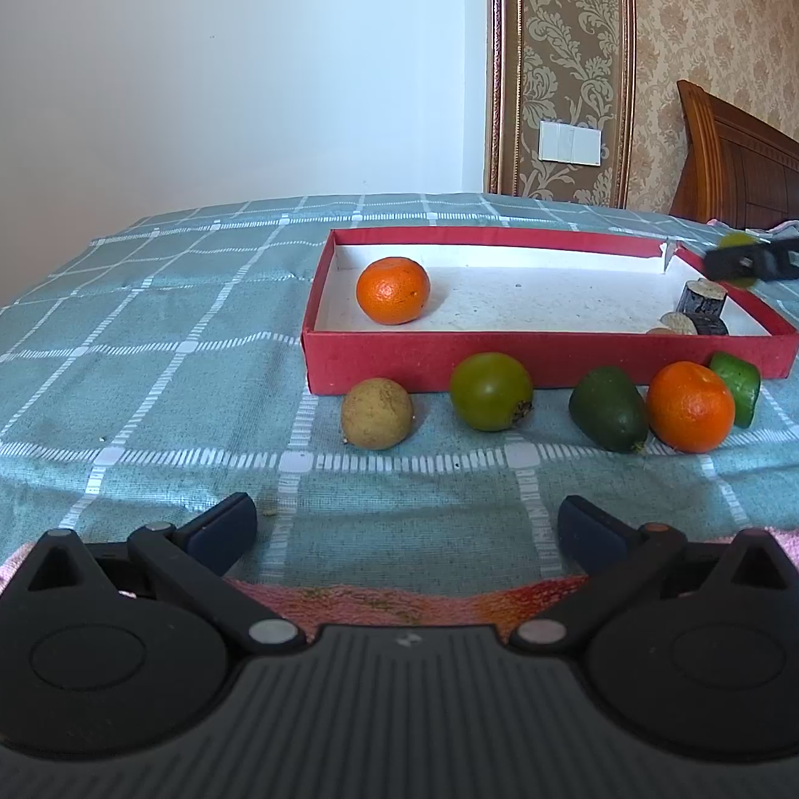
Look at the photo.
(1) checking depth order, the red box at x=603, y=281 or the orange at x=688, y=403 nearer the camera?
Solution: orange
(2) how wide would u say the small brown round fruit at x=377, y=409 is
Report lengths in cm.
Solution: 2.8
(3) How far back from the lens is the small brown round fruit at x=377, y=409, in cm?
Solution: 17.5
